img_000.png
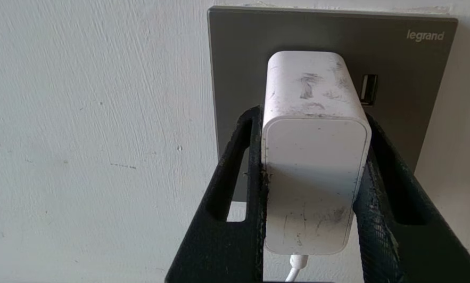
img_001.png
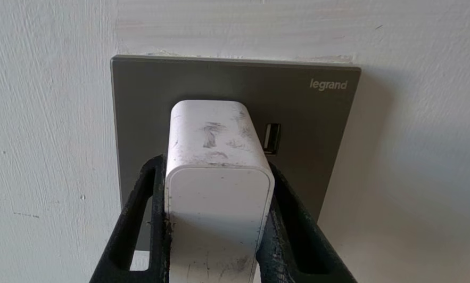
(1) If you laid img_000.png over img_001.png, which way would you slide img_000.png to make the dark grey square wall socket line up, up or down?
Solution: down
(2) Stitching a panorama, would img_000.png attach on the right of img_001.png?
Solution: no
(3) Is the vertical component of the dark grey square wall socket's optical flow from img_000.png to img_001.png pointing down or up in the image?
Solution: down
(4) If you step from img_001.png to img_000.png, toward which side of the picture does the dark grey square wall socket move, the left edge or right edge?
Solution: right edge
